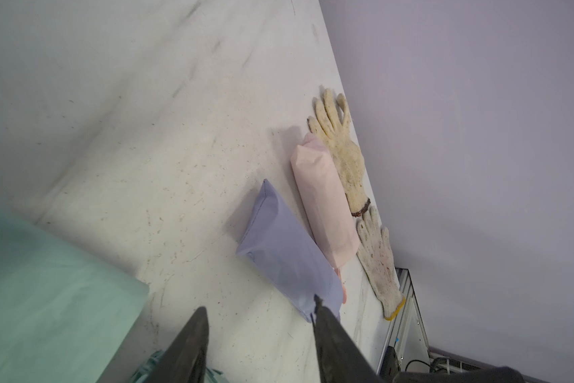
From the camera's view, which way, left or right, would the cream knitted work glove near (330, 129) need to slide to meet the gripper? left
In 'the cream knitted work glove is ___ the camera than the lilac fabric pouch near (277, 243)', which phrase, closer to or farther from, would make the sentence right? farther from
Sorting items by how far they are from the camera, farthest first, does the cream knitted work glove come after the lilac fabric pouch near (277, 243)? no
If objects in the photo were listed from top to bottom, which of the lilac fabric pouch near (277, 243) or the cream knitted work glove would come later? the lilac fabric pouch
